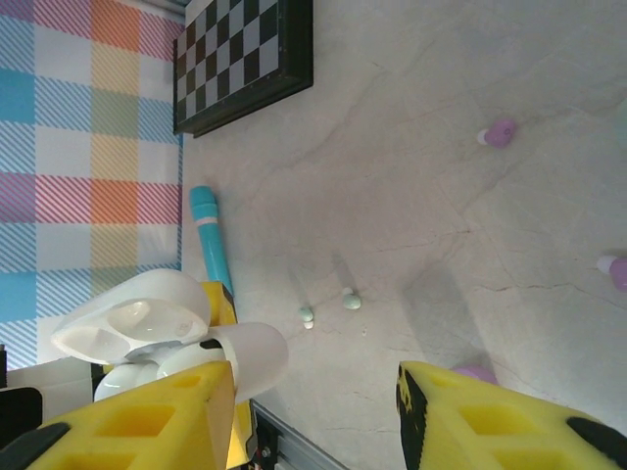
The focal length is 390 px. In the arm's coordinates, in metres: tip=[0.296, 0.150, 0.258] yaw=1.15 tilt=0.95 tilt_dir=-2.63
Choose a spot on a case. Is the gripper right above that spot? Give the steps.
Case: pixel (250, 357)
Where the gripper would land: (590, 297)
Offset right in the image ≈ -0.017 m
Offset up in the image ≈ 0.003 m
Image right, in the arm's axes = (cos(yaw), sin(yaw)) = (cos(1.15), sin(1.15)) = (0.408, 0.913)
Image up, in the arm's axes = (-sin(yaw), cos(yaw)) = (-0.913, 0.408)
Move = offset right * image right + offset up * image up = -0.017 * (0.408, 0.913) + 0.003 * (-0.913, 0.408) = (-0.010, -0.014) m
Target = tip + move = (0.296, 0.150) + (-0.010, -0.014) = (0.286, 0.136) m
Length of the move = sqrt((-0.010)^2 + (-0.014)^2) = 0.017 m
Lined up (within 0.02 m)? 0.017 < 0.02, so yes
